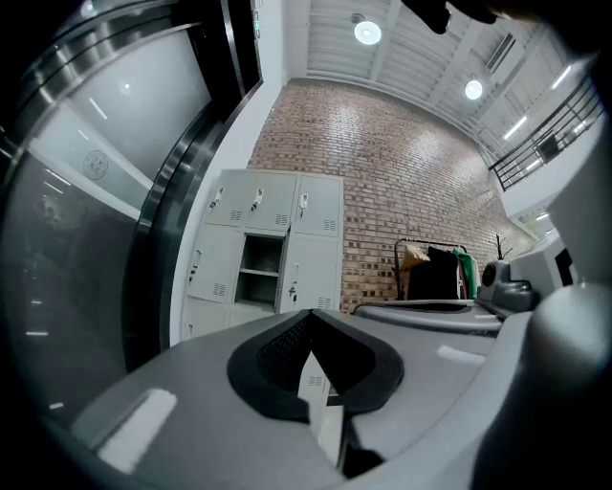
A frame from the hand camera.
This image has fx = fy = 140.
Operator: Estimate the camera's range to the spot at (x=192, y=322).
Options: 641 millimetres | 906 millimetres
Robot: 641 millimetres
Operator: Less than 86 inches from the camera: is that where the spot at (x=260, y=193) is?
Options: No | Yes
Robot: Yes
